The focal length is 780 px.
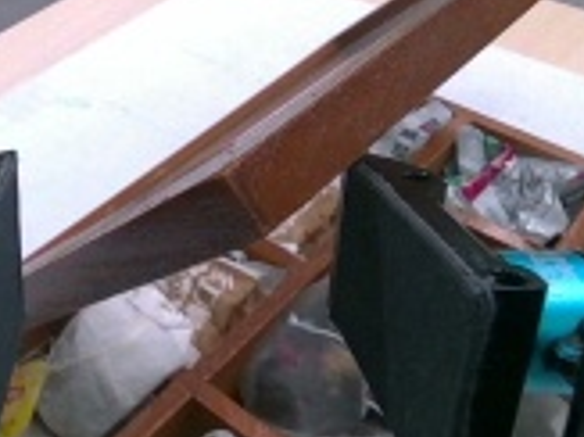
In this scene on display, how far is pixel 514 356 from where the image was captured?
8.2 cm

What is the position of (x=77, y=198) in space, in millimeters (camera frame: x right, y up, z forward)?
(-105, 10, 372)

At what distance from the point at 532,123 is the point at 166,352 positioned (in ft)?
0.93

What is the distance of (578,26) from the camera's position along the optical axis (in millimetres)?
571

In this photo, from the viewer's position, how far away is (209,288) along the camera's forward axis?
28.0cm

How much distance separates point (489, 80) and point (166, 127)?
0.628 feet

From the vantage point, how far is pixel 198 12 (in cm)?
51.7

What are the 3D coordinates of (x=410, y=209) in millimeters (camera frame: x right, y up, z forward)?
(13, 1, 95)

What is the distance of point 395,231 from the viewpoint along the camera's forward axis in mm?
96

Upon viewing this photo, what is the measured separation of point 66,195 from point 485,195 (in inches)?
7.44

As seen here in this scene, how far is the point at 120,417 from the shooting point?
0.765ft

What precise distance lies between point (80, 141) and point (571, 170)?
229 millimetres

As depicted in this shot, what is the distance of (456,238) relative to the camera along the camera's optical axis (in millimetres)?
89

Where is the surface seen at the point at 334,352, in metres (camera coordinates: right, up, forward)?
(0.013, -0.043, 0.262)

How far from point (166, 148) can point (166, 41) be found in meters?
0.11

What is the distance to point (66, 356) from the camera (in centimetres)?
24.2

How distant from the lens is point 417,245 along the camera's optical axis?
0.299ft
